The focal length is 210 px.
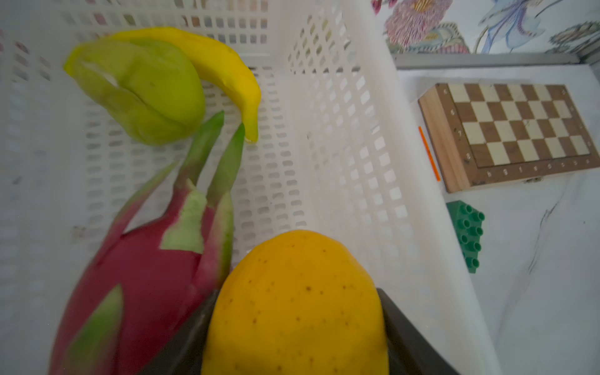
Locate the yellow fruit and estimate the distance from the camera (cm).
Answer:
(298,302), 7.0 cm

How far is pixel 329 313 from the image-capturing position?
0.225 feet

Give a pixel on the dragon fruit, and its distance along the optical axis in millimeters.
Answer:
(146, 285), 91 millimeters

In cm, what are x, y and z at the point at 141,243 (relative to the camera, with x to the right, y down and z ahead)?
(-7.2, 2.7, 9.8)

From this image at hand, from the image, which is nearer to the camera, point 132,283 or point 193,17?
point 132,283

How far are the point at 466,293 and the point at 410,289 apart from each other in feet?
0.086

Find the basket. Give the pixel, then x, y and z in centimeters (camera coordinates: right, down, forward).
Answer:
(357, 130), at (4.3, -3.5, 15.0)

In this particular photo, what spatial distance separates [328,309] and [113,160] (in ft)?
0.655

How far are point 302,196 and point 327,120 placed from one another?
69 mm

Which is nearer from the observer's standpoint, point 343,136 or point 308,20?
point 343,136

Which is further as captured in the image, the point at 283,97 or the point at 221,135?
the point at 283,97

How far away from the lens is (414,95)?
10.92 inches

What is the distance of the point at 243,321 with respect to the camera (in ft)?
0.225

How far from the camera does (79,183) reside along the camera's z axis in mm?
164

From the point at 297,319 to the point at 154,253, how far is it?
0.072 meters

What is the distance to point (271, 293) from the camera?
7.2cm

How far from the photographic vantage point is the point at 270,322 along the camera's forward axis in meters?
0.067

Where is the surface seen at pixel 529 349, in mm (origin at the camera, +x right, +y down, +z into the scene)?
(248, 166, 223)

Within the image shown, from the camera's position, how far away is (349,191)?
0.538 ft

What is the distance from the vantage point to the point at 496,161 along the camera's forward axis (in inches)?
9.37
